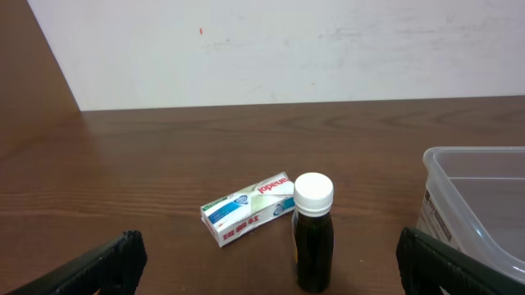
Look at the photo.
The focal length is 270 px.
Tell me how wide the white cap is.
2.8 cm.

I'm trying to figure out if the white cap or the white toothpaste box is closer to the camera. Which?
The white cap.

Estimate the distance between the camera and the container at x=472, y=170.
25.1 cm.

From the white cap at x=314, y=187, how far is the container at x=472, y=170?
17.0 cm.

